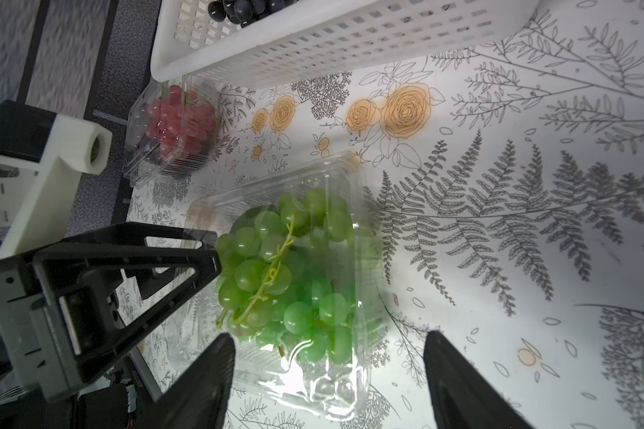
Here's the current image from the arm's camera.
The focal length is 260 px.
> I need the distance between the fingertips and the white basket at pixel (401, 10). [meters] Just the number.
0.147
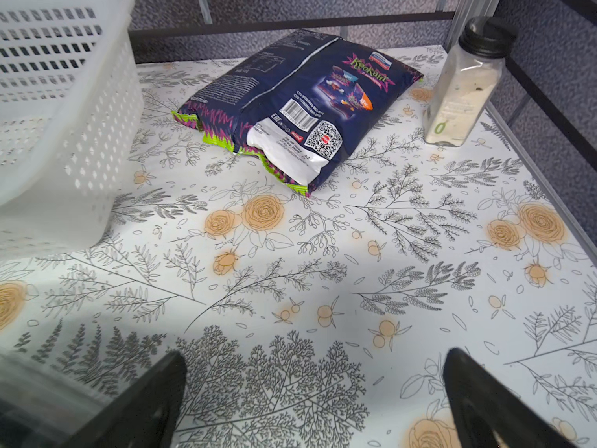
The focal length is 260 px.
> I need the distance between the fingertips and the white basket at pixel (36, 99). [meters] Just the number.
0.444
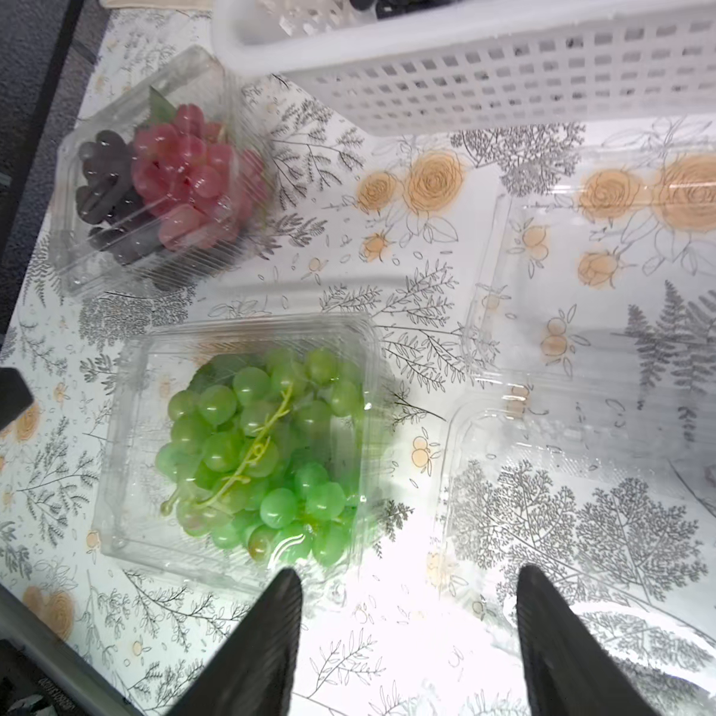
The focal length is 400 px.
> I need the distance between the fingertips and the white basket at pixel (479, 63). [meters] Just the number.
0.200
